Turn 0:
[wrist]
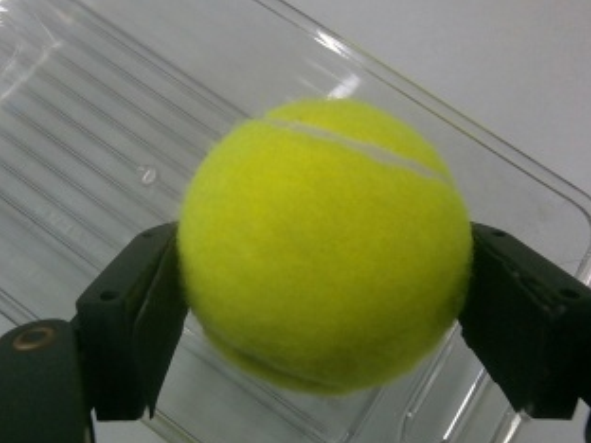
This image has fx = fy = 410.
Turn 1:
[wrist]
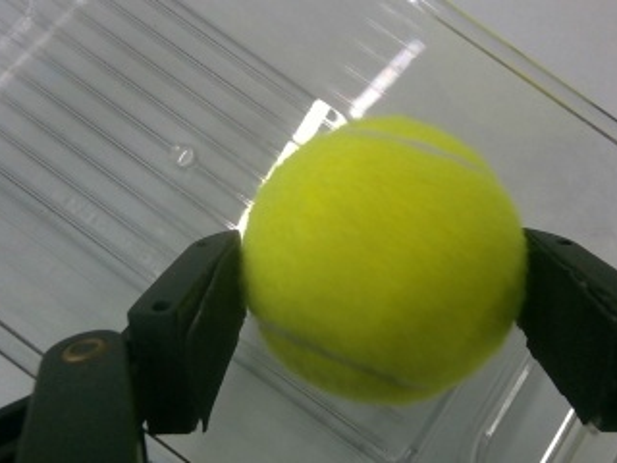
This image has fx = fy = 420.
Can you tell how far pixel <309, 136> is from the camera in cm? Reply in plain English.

Maybe 15.5 cm.

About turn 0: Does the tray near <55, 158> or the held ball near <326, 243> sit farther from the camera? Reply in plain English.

Farther: the tray

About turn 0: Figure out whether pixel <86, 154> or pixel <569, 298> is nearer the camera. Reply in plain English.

Pixel <569, 298>, by the look of it.

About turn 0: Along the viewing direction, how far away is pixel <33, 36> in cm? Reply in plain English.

Looks like 17.5 cm.

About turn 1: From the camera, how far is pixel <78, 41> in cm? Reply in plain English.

Close to 15.9 cm.

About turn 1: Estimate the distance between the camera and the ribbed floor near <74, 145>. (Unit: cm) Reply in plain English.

Somewhere near 15.4 cm.

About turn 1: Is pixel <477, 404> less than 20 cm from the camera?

yes

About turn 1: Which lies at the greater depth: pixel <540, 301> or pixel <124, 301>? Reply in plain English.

Pixel <124, 301> is further.

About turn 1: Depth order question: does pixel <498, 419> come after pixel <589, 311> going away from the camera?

yes

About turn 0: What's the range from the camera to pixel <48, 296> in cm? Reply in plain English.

It's about 15.6 cm away.

